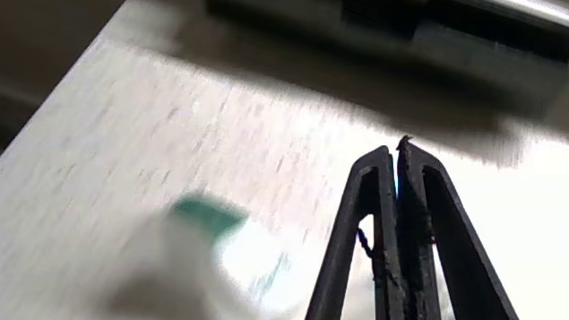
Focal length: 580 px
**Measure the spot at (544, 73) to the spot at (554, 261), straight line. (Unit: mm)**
101 mm.

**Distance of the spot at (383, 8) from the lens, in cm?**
32.7 cm.

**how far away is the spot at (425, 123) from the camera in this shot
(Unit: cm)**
34.4 cm.

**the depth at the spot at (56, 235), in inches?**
12.2 in.

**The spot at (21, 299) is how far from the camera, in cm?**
29.1 cm.

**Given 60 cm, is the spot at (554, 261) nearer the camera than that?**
Yes.

